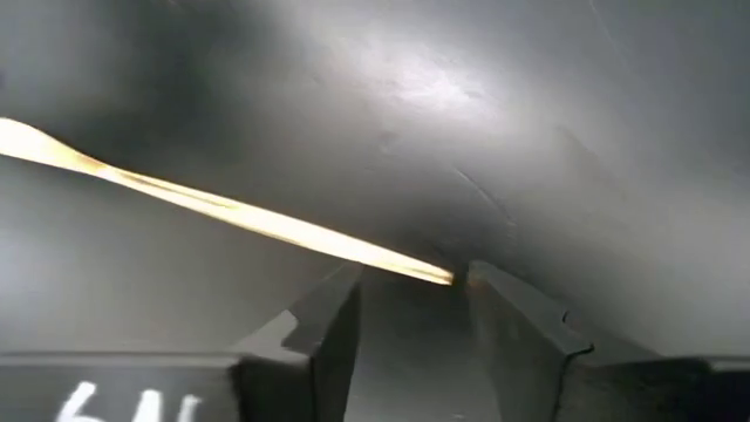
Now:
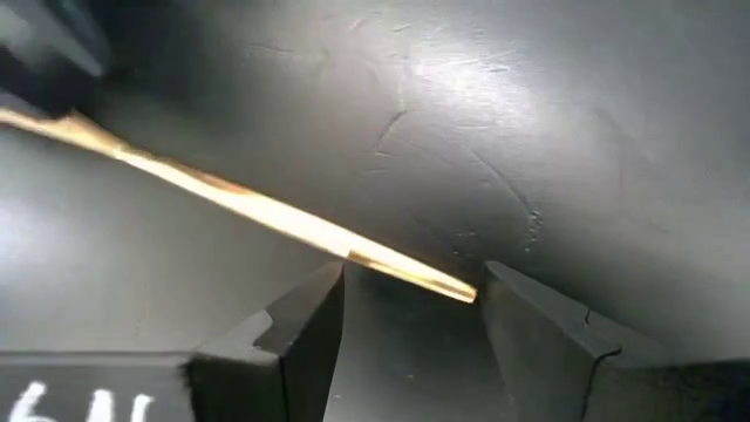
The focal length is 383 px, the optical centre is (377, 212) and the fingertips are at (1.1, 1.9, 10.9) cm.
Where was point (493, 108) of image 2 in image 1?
[472, 129]
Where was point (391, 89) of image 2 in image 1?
[381, 114]
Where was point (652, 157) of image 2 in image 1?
[607, 169]
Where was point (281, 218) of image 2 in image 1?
[279, 227]
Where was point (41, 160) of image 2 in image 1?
[34, 184]
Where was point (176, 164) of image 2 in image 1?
[166, 183]
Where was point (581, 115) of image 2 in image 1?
[548, 133]
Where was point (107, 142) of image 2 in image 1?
[89, 163]
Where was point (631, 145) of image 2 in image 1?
[589, 159]
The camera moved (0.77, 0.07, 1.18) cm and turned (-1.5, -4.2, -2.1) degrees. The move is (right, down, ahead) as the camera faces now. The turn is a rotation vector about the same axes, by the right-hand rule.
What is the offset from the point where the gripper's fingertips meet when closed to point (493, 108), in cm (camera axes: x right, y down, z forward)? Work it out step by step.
Same point in image 1: (472, 129)
Lens distortion: small
Corrected for the turn = (472, 129) rotated by (1.5, 4.2, 2.1) degrees = (506, 121)
Parallax in x = 506 − 493 = 13 px
Pixels from centre = 506 − 377 = 129 px
Depth = (focal length × move right − pixels from centre × move ahead) / parallax = (383 × 0.77 − 129 × 1.18) / 13 = (294.91 − 152.22) / 13 = 142.69 / 13 = 11.0 cm
Right of the camera = (x − centre x) × depth / focal length = (493 − 377) × 11.0 / 383 = 3.3 cm
Down from the camera = (y − centre y) × depth / focal length = (108 − 212) × 11.0 / 383 = -3.0 cm
Offset = (right, down, depth) − fingertips = (3.3, -3.0, 11.0) − (1.1, 1.9, 10.9) = (2.2, -4.9, 0.1) cm
Between the fingers? no
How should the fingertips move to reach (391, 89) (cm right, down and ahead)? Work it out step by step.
Same point in image 1: (381, 114)
Lens distortion: small
Corrected for the turn = (381, 114) rotated by (1.5, 4.2, 2.1) degrees = (413, 104)
Parallax in x = 413 − 391 = 22 px
Pixels from centre = 413 − 377 = 36 px
Depth = (focal length × move right − pixels from centre × move ahead) / parallax = (383 × 0.77 − 36 × 1.18) / 22 = (294.91 − 42.48) / 22 = 252.43 / 22 = 11.5 cm
Right of the camera = (x − centre x) × depth / focal length = (391 − 377) × 11.5 / 383 = 0.4 cm
Down from the camera = (y − centre y) × depth / focal length = (89 − 212) × 11.5 / 383 = -3.7 cm
Offset = (right, down, depth) − fingertips = (0.4, -3.7, 11.5) − (1.1, 1.9, 10.9) = (-0.7, -5.6, 0.6) cm
Between the fingers? no
